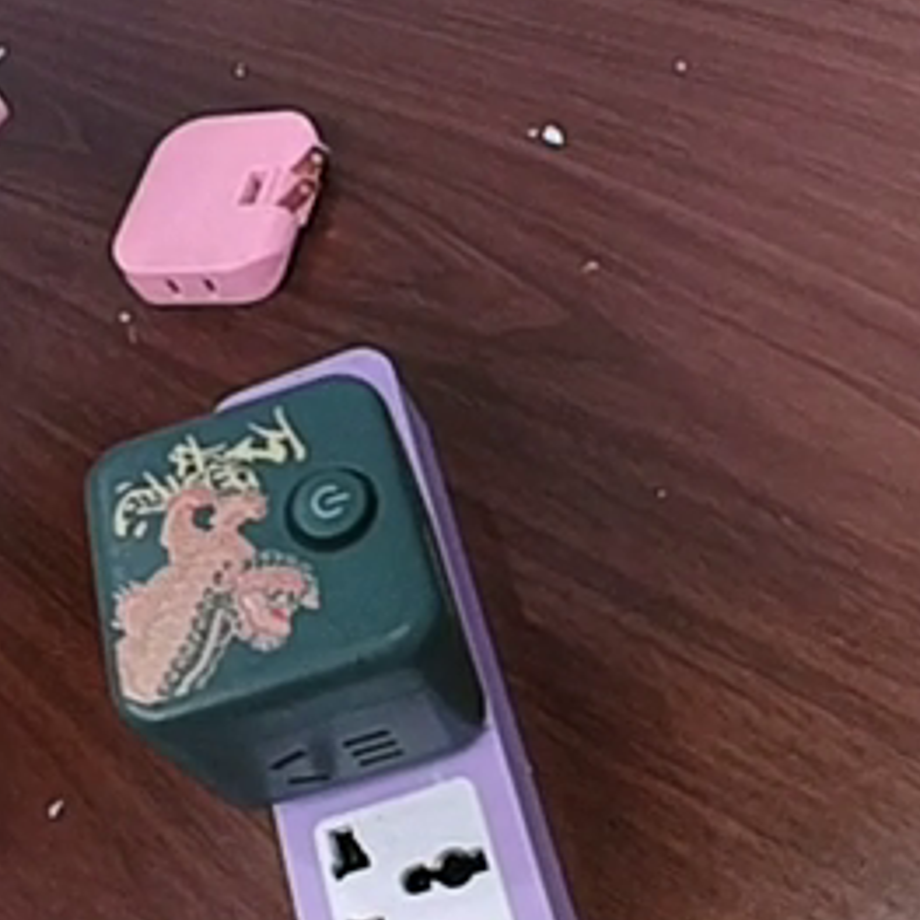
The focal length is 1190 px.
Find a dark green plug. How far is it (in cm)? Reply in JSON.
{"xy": [285, 641], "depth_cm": 18.1}
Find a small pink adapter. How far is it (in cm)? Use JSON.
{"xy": [229, 187], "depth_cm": 34.8}
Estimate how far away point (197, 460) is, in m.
0.20
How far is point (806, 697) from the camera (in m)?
0.25
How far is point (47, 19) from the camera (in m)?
0.46
